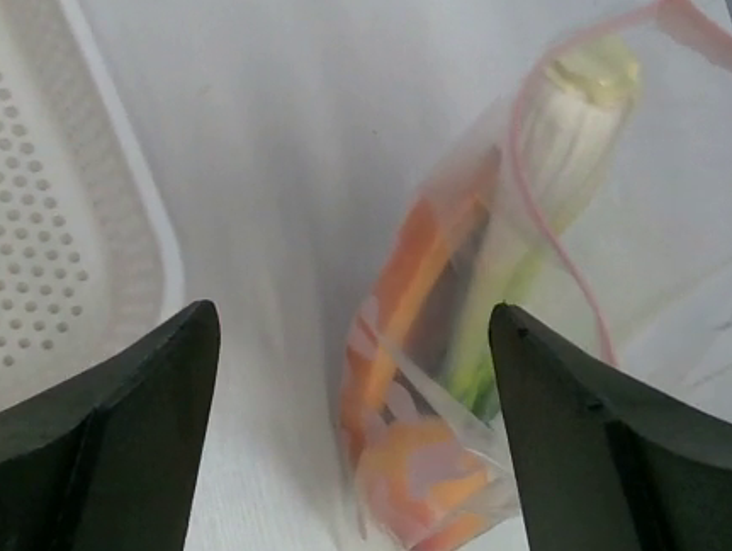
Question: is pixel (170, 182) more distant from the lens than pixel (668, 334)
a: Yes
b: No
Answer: b

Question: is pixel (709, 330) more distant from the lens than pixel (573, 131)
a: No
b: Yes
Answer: b

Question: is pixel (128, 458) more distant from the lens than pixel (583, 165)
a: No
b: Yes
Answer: a

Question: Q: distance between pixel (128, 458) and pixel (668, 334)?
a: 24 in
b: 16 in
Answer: a

